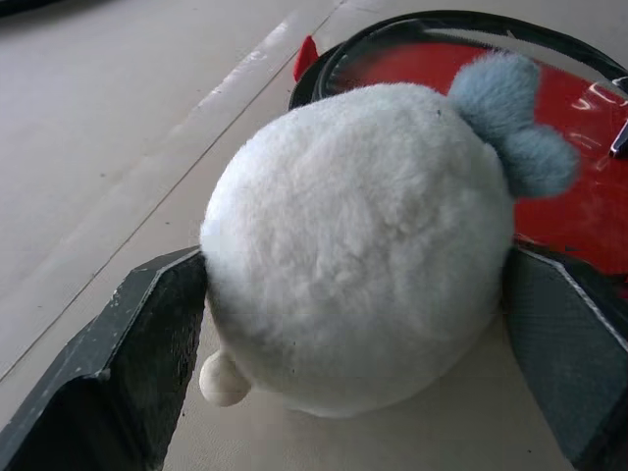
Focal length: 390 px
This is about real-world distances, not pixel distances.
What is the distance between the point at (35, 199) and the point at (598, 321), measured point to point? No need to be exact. 165mm.
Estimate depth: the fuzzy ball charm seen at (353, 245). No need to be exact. 72mm.
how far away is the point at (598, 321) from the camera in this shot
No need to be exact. 60mm.
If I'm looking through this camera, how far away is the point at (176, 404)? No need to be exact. 76mm.
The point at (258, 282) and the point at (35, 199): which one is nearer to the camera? The point at (258, 282).
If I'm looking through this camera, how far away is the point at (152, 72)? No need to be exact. 188mm.
